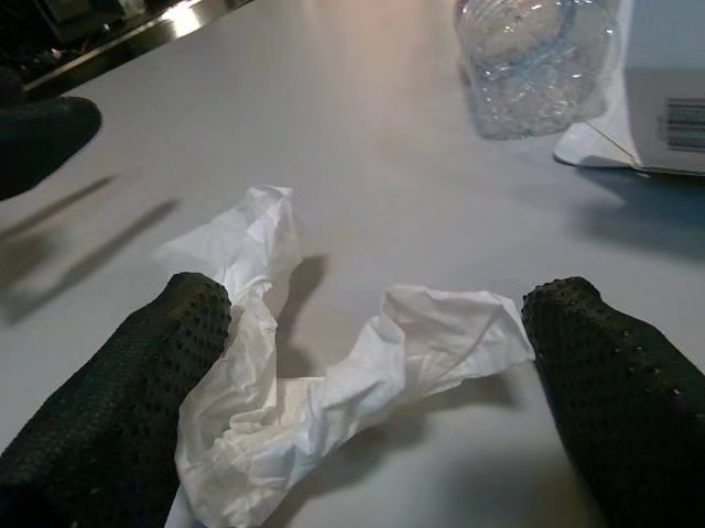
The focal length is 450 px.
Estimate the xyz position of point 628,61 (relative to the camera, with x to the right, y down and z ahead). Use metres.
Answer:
(0.051, -0.036, 0.080)

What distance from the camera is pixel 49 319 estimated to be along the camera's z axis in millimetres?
152

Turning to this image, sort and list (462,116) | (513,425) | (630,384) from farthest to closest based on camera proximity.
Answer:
1. (462,116)
2. (513,425)
3. (630,384)

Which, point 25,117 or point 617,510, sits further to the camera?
point 25,117

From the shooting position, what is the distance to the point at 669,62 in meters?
0.076

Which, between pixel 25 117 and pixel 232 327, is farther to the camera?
pixel 25 117

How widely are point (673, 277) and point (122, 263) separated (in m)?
0.174

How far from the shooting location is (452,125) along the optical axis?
7.20 inches

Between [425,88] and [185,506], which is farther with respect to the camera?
[425,88]

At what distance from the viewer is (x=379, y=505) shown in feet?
0.255

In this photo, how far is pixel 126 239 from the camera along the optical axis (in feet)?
0.598

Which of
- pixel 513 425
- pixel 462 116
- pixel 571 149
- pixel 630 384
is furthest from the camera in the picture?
pixel 462 116

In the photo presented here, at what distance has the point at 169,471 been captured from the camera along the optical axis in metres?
0.068

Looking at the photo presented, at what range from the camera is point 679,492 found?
5.6 centimetres

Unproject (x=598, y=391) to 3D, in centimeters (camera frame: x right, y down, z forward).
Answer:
(3.9, 2.1, 6.9)

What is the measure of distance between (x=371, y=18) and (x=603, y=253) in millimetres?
319

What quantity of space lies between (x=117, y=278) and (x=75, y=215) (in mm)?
78

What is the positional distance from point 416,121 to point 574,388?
0.146m

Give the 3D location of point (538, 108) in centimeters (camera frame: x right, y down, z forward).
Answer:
(6.8, -5.4, 16.0)

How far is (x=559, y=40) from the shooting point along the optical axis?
16.0cm

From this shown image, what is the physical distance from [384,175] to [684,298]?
102 mm

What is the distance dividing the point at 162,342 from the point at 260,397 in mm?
23

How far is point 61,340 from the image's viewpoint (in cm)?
14.2
